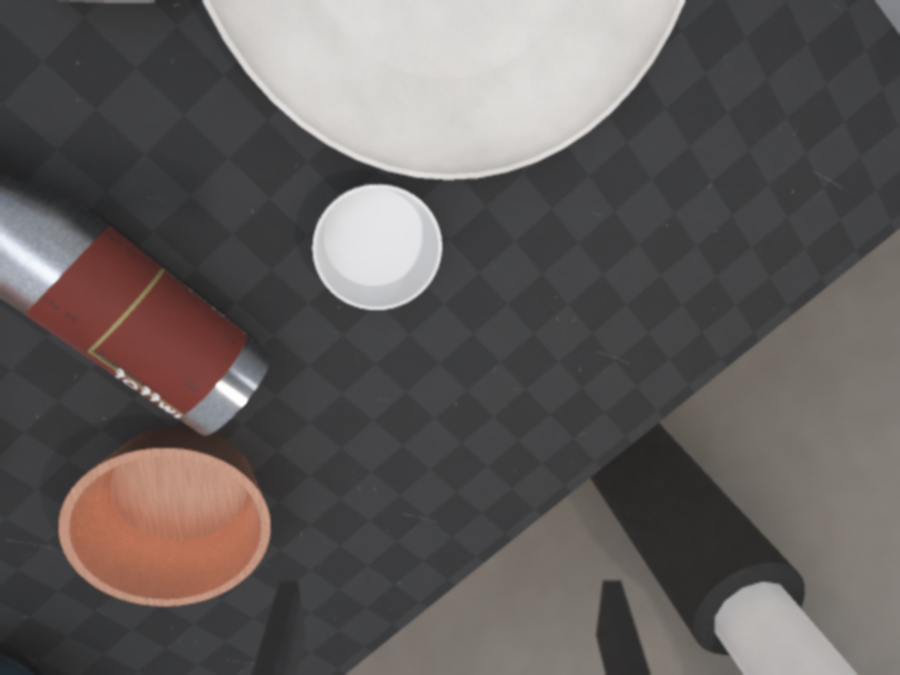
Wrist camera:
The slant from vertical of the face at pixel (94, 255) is 39°.
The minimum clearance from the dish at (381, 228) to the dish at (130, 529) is 9.8 centimeters.
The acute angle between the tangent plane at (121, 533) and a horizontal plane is 74°.
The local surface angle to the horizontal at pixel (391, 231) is 0°.
